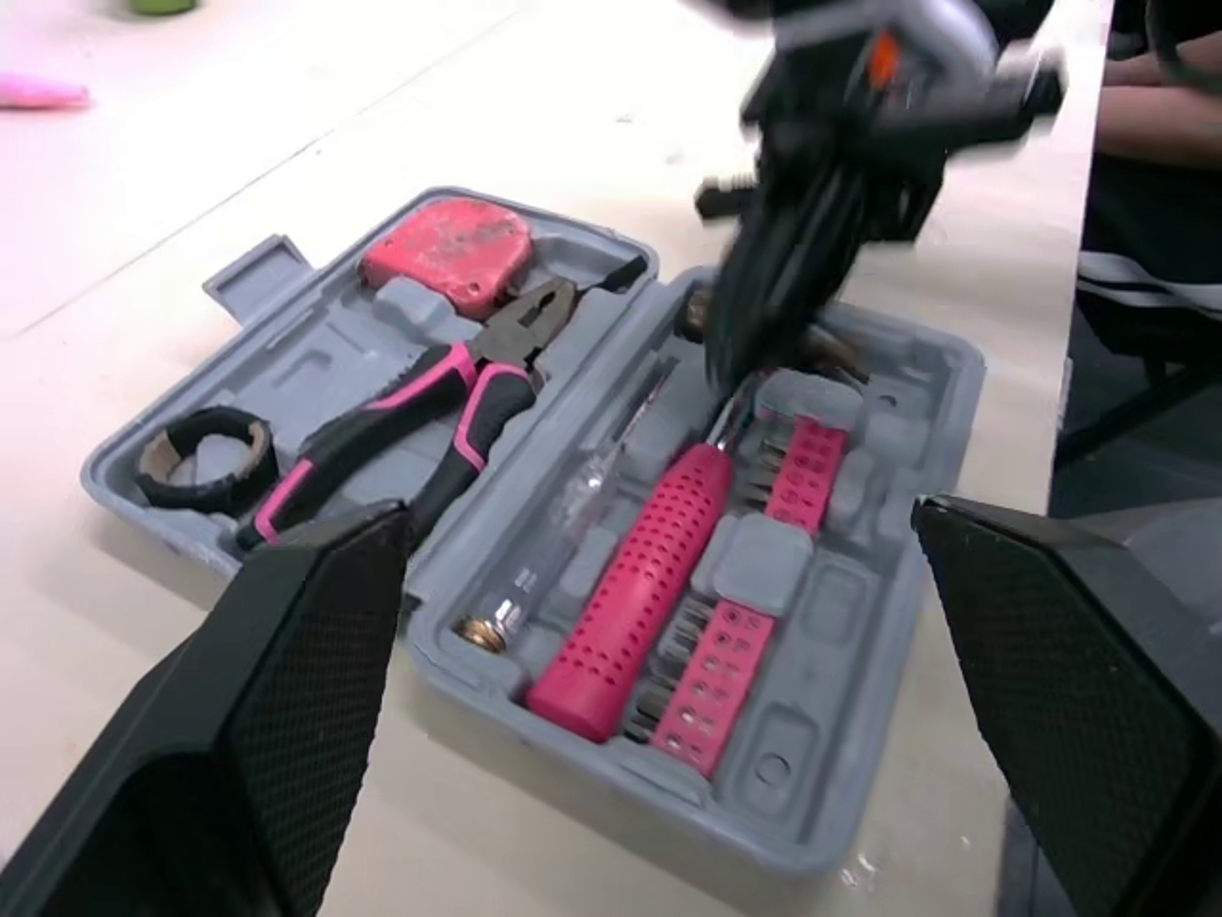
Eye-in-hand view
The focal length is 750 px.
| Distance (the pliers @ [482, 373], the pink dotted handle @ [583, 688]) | 120 millimeters. |
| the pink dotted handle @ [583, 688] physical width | 22 millimeters. |
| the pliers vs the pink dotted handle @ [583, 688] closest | The pink dotted handle. |
